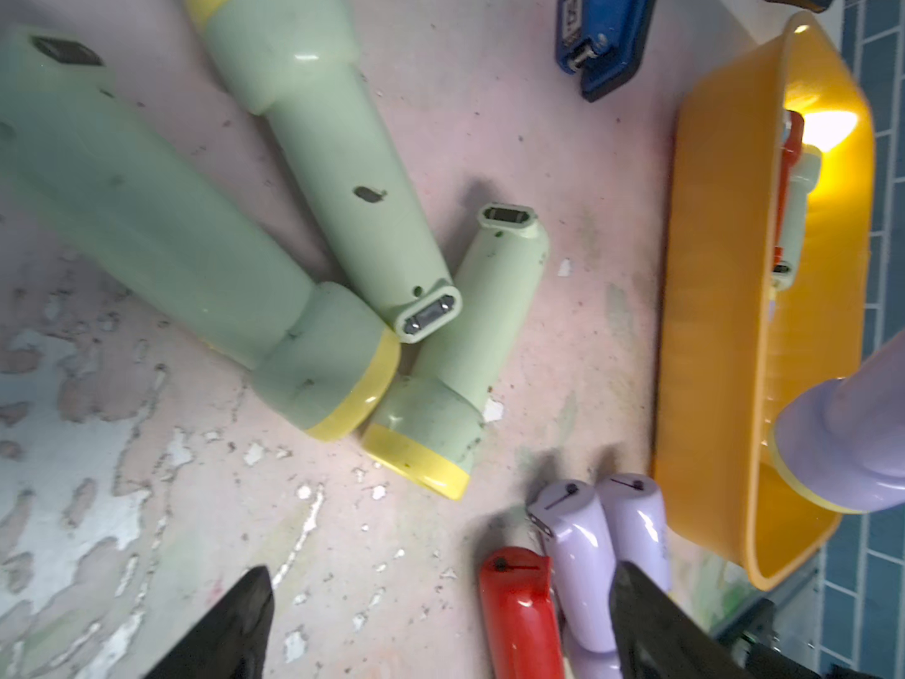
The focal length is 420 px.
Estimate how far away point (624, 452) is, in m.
0.299
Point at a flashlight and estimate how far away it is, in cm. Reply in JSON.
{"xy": [33, 117], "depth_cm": 9.2}
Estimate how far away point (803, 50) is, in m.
0.274
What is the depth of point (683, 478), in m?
0.289
